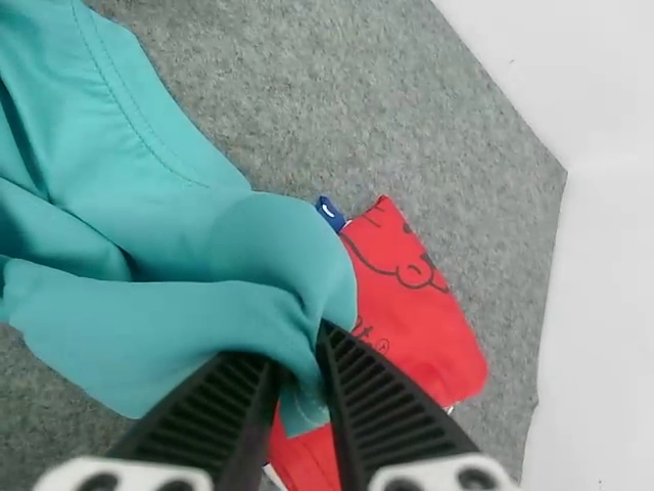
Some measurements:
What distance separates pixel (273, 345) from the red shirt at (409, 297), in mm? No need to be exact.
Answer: 199 millimeters.
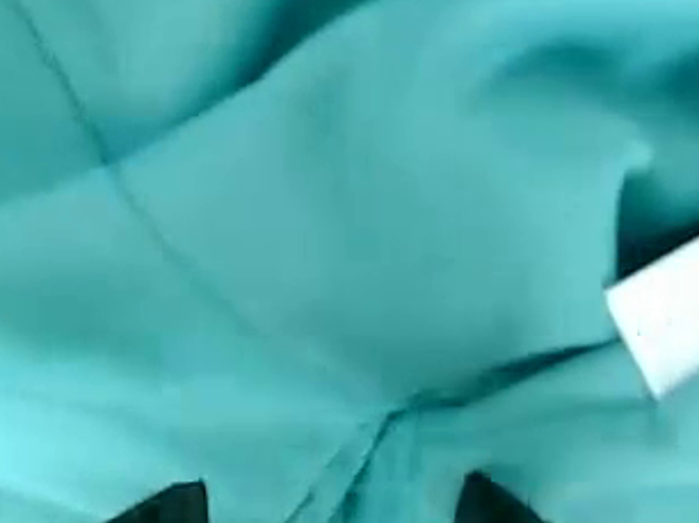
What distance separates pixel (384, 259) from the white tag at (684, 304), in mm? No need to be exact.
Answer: 39 millimeters.
